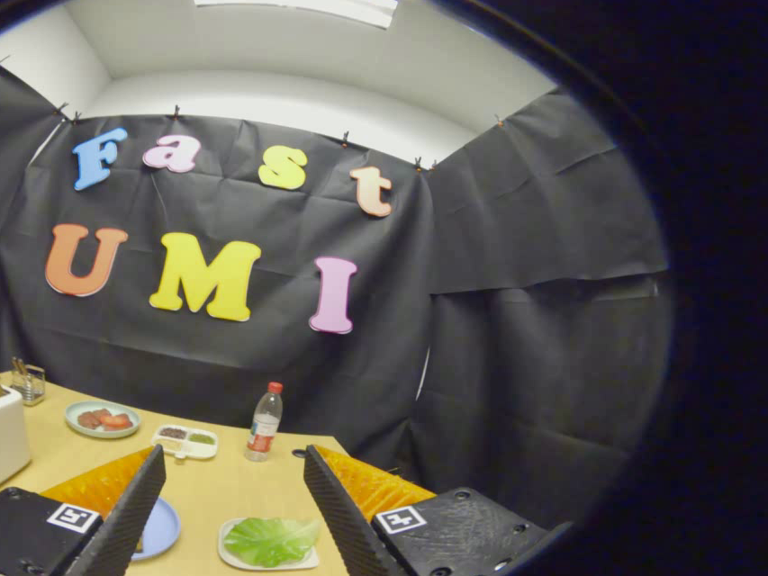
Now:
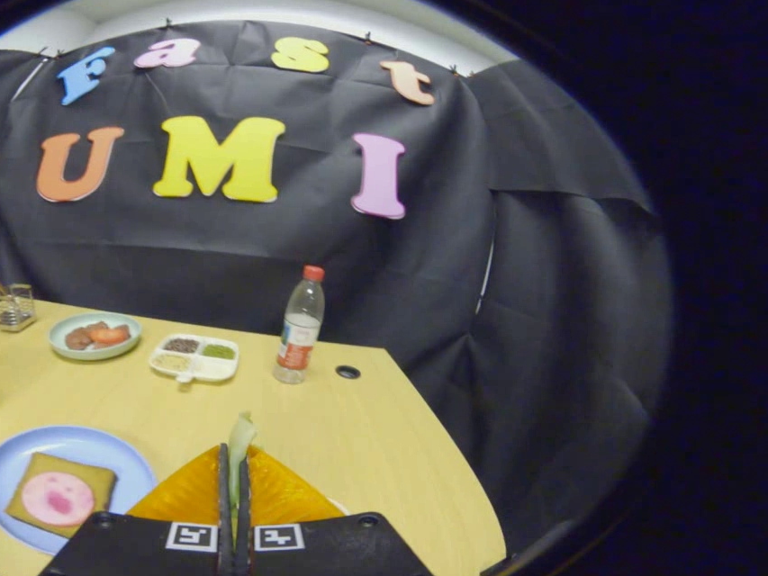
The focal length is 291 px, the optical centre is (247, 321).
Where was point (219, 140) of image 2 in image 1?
[207, 262]
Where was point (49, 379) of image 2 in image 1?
[73, 451]
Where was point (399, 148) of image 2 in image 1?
[352, 268]
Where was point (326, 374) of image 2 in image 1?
[285, 455]
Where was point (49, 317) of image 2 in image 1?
[58, 397]
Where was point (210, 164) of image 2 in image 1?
[198, 283]
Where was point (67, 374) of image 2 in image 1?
[85, 446]
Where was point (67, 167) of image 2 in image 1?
[74, 261]
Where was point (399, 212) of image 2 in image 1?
[347, 328]
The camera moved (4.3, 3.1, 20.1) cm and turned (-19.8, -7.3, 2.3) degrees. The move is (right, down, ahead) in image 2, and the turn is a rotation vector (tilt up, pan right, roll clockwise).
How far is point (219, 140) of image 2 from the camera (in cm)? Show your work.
In image 1: (207, 262)
Lens distortion: too large to triangulate
Depth by eye: about 67.8 cm
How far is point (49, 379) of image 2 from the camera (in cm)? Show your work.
In image 1: (73, 451)
Lens distortion: too large to triangulate
Depth by eye: about 40.4 cm
